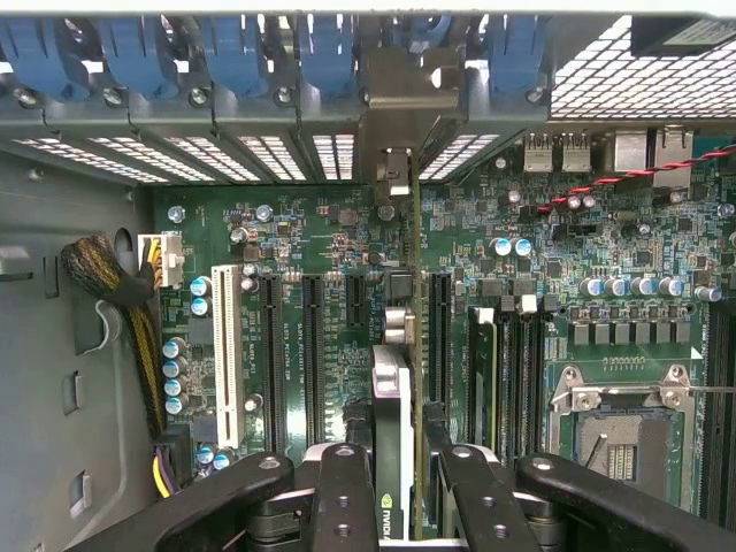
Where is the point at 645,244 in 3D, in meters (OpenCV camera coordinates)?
(0.139, -0.019, 0.224)

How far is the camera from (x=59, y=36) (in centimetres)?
9.3

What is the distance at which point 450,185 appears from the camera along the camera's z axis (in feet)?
0.718

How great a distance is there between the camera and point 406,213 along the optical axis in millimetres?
218

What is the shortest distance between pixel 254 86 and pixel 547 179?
0.536 ft

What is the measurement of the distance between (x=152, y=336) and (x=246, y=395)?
5.2 cm

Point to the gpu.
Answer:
[391,378]

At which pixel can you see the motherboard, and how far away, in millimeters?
(288, 229), 217 millimeters

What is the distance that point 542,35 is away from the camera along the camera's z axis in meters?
0.093

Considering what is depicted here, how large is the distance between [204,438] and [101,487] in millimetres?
48

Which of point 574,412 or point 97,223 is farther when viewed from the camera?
point 574,412

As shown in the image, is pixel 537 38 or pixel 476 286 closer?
pixel 537 38

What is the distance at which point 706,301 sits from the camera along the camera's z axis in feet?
0.746

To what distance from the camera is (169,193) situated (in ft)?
0.704

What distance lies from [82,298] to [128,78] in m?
0.102

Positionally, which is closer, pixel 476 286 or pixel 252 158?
pixel 252 158

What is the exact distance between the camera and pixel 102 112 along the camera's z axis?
10.7 centimetres

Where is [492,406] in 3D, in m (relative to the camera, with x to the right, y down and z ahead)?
(0.060, 0.060, 0.216)

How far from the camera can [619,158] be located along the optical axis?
19.3 cm
